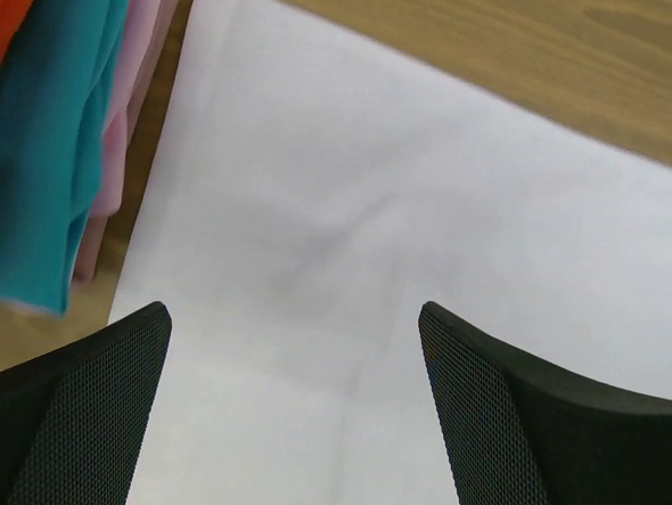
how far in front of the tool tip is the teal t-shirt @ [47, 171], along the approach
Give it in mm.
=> 39 mm.
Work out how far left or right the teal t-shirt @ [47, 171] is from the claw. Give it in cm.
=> Left: 8.5 cm.
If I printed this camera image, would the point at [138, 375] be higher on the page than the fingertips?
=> No.
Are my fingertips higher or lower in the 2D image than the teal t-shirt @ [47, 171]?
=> Lower.
